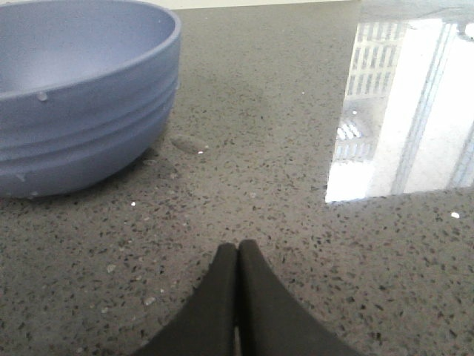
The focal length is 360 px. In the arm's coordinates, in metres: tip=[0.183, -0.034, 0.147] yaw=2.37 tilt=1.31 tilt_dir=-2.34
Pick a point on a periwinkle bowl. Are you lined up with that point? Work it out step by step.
Periwinkle bowl: pixel (75, 97)
Spot straight below the gripper: (245, 324)
Offset right in the picture ≈ -0.052 m
Offset up in the picture ≈ 0.035 m
Picture right, in the arm's axes = (cos(yaw), sin(yaw)) = (cos(2.37), sin(2.37)) = (-0.717, 0.697)
Picture up, in the arm's axes = (-sin(yaw), cos(yaw)) = (-0.697, -0.717)
Move = offset right × picture right + offset up × picture up = -0.052 × (-0.717, 0.697) + 0.035 × (-0.697, -0.717) = (0.013, -0.061) m
New position = tip + move = (0.183, -0.034) + (0.013, -0.061) = (0.196, -0.095) m
Length of the move = √(0.013² + (-0.061)²) = 0.062 m
Lined up (within 0.02 m)? 0.062 ≥ 0.02, so no
